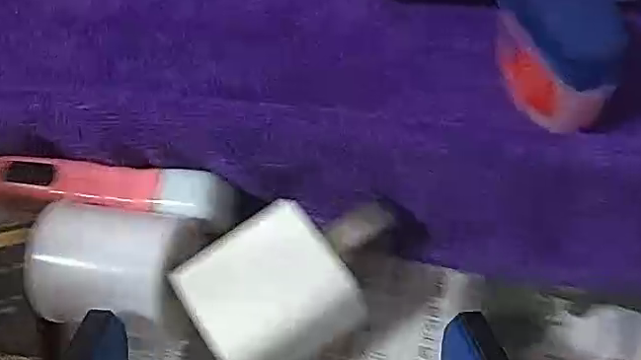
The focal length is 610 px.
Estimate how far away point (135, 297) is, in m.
0.115
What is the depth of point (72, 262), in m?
0.120
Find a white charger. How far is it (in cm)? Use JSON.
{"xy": [273, 294], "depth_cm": 11.1}
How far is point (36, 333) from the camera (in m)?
0.133
